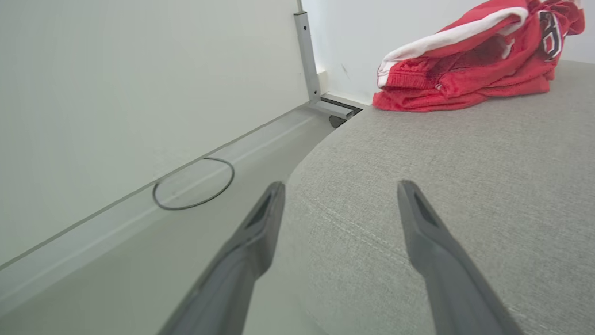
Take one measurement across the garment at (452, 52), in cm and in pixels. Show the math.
True size: about 25.3 cm
Opposite edges: (379, 67), (584, 26)
Apparent size = sqrt((584 - 379)^2 + (67 - 26)^2) = 209 px
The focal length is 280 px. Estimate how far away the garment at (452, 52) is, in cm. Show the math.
Distance from the camera = focal length * true size / apparent size = 280 * 25.3 / 209 = 33.9 cm
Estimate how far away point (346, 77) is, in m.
1.041
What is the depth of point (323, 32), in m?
0.993
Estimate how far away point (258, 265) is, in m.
0.083
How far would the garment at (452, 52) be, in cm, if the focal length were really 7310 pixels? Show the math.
Distance from the camera = focal length * true size / apparent size = 7310 * 25.3 / 209 = 884.9 cm
